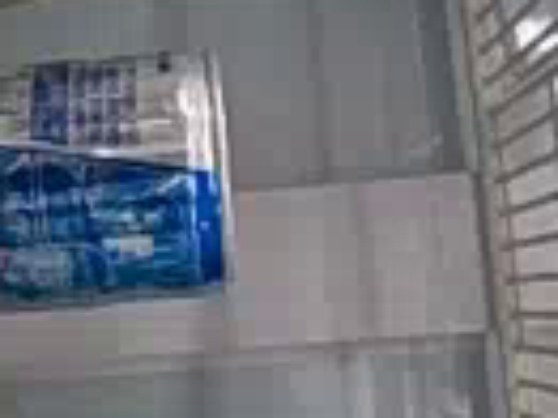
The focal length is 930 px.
Please report the distance between the lens and the surface at <27, 223>. Roughly is fine.
18 cm
Please report the distance between the lens and the surface at <462, 309>. Roughly is fine.
50 cm
Please report the distance between the lens and the surface at <215, 343>. Roughly is fine.
49 cm
